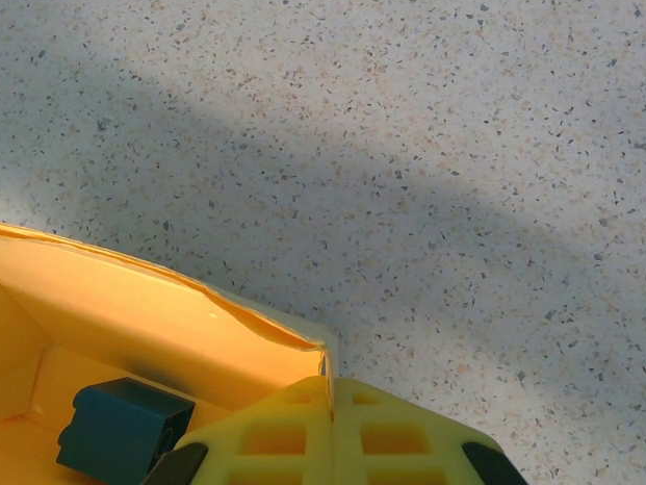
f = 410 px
Work out how far the box wall at (x=170, y=316) is from the surface at (x=172, y=42).
A. 174mm
B. 322mm
Answer:
A.
how far away is the box wall at (x=170, y=316) from the camera in this shot
A. 82mm
B. 141mm
Answer:
B.
Is the distance from the camera to the surface at (x=115, y=425) greater than the distance to the surface at (x=399, y=108)?
A. No
B. Yes
Answer:
A.
